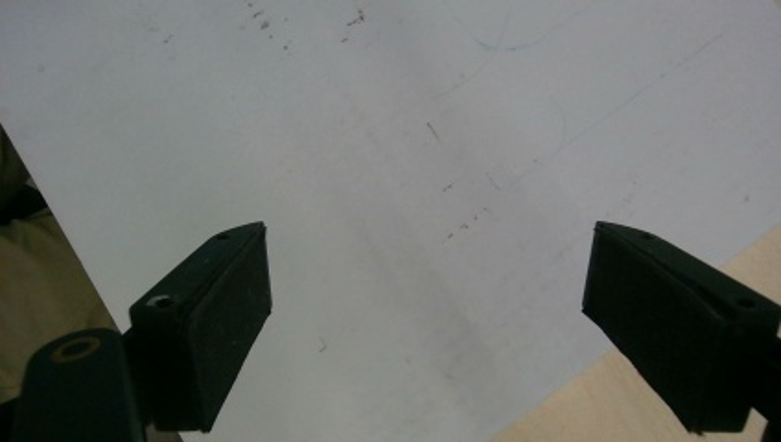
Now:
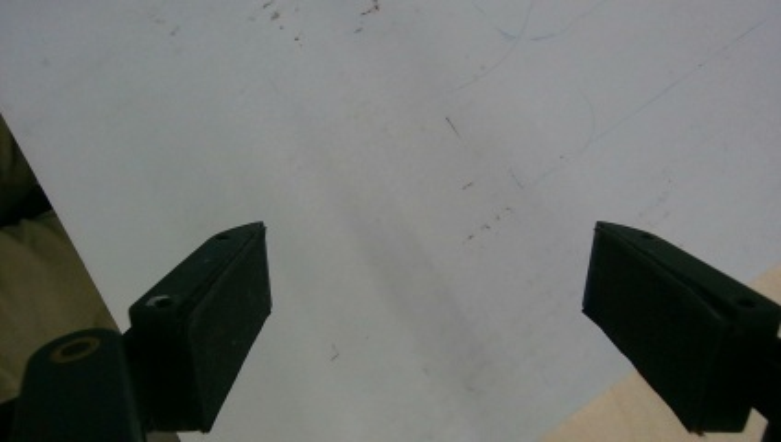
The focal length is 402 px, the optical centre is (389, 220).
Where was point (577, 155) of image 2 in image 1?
[550, 159]
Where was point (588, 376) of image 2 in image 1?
[559, 364]
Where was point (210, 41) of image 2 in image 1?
[203, 49]
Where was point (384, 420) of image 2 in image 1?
[369, 407]
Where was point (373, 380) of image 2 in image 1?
[359, 370]
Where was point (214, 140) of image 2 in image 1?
[207, 145]
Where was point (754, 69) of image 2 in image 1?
[711, 79]
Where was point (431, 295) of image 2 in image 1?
[414, 290]
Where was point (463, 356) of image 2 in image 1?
[443, 347]
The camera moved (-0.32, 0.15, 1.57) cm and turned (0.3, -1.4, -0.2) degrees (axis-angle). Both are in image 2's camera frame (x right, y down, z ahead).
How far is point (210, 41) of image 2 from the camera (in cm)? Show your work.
In image 1: (203, 49)
Lens distortion: small
Without the rotation = (203, 49) rotated by (-0.3, 1.4, 0.2) degrees = (216, 53)
Shift in y = 53 - 41 = 12 px
Pixels from centre = 53 - 220 = -167 px
Depth = (focal length * move down - pixels from centre * move ahead) / shift = (402 * 0.15 - (-167) * 1.57) / 12 = (60.3 - (-262.19)) / 12 = 322.49 / 12 = 26.9 cm
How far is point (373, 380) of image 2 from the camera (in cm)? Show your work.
In image 1: (359, 370)
Lens distortion: small
Without the rotation = (359, 370) rotated by (-0.3, 1.4, 0.2) degrees = (368, 372)
Shift in y = 372 - 380 = -8 px, too small to triangulate
Depth: about 23.4 cm
